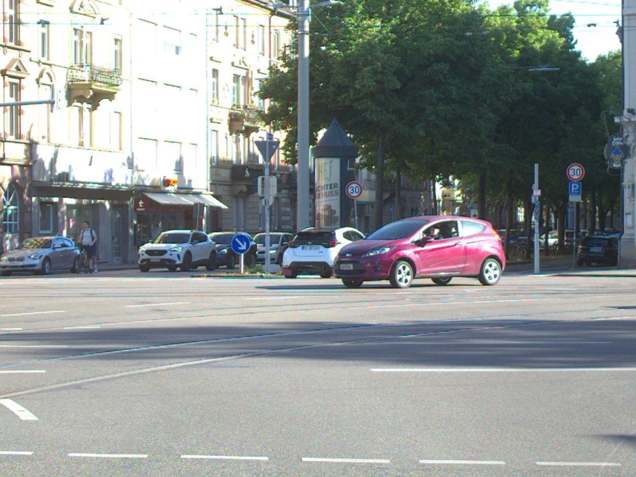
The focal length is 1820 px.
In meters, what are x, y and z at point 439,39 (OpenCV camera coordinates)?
(4.56, -7.47, 68.72)

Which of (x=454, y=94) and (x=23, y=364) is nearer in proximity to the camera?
(x=23, y=364)

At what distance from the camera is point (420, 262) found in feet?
120

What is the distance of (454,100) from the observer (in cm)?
6868

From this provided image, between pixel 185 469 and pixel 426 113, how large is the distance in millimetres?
65884

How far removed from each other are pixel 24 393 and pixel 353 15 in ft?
183

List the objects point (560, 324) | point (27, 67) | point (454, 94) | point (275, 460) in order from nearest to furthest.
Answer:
point (275, 460) < point (560, 324) < point (454, 94) < point (27, 67)

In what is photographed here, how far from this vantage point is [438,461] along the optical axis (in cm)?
1107

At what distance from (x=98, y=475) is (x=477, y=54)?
2438 inches

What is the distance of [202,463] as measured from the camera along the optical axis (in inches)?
421

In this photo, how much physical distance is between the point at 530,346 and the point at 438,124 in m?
48.7

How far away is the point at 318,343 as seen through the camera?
2034cm

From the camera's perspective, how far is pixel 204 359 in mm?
17977

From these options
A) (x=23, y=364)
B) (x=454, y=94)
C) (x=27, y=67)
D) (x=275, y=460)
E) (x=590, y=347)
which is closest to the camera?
(x=275, y=460)

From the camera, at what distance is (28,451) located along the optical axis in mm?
10974

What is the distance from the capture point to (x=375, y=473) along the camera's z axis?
10486 mm

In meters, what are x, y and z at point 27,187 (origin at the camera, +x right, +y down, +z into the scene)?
(-12.12, -2.10, 76.04)

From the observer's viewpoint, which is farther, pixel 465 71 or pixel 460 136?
pixel 460 136

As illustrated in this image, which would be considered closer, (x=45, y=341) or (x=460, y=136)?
(x=45, y=341)

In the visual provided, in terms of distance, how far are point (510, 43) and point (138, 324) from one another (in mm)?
47360

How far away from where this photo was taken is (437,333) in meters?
21.8

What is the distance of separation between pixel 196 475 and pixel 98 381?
5.29 metres

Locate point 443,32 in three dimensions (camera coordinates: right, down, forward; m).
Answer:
(4.73, -7.75, 68.88)
